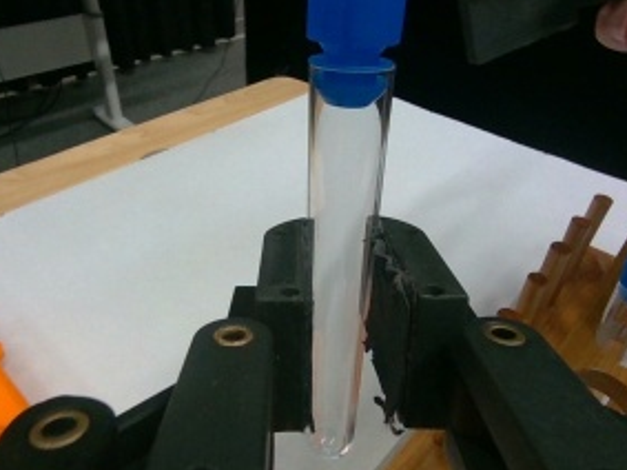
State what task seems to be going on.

Handling a capped test tube

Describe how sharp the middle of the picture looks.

Fairly clear, slightly soft

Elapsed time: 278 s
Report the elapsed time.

278 s

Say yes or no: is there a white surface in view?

Yes

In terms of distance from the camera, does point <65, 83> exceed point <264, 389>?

yep

